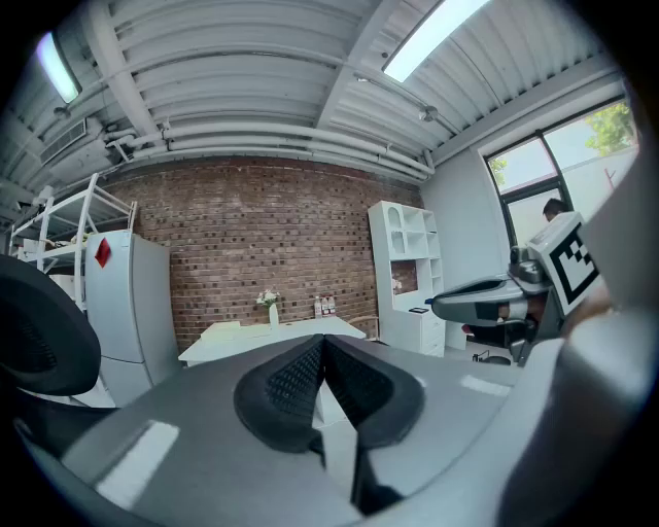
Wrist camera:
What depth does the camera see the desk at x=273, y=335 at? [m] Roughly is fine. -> around 1.12 m
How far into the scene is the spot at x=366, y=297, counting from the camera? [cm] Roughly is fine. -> around 176 cm
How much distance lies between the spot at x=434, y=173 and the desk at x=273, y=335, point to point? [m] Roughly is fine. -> around 2.89 m
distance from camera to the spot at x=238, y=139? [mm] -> around 1169 mm
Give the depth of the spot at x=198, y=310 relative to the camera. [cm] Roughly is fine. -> around 115 cm
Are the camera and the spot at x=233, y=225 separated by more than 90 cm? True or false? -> true
